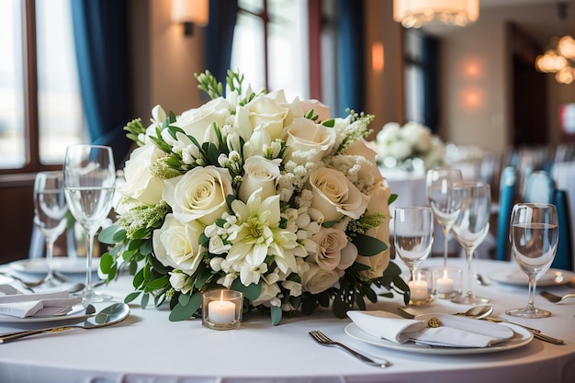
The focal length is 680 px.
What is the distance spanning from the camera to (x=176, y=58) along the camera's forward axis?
530 cm

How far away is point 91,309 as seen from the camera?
49.1 inches

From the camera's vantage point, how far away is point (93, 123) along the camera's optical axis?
457 cm

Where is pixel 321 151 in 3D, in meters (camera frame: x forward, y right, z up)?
(1.19, 0.06, 0.07)

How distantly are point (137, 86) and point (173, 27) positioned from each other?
583mm

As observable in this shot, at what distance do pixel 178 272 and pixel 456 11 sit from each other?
16.8ft

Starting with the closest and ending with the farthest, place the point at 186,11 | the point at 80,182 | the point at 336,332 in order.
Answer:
1. the point at 336,332
2. the point at 80,182
3. the point at 186,11

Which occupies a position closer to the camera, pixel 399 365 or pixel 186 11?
pixel 399 365

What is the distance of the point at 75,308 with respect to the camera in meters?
1.24

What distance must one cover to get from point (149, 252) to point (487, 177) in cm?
704

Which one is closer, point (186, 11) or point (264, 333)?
point (264, 333)

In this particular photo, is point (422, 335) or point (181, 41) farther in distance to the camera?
point (181, 41)

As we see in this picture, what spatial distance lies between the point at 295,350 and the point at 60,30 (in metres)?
4.11

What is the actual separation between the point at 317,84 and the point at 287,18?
0.87 m

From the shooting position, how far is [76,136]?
473 centimetres

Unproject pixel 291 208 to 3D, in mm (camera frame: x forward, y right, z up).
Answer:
(1160, 7, -30)

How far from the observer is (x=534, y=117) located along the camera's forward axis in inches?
709

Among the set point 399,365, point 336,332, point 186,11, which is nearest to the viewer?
point 399,365

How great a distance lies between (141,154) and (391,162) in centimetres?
399

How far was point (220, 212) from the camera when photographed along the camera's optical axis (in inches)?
45.9

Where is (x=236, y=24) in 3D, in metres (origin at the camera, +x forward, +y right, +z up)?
(6.23, -0.47, 1.53)

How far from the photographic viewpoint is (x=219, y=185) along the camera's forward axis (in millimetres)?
1176

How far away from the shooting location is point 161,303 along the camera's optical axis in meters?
1.31
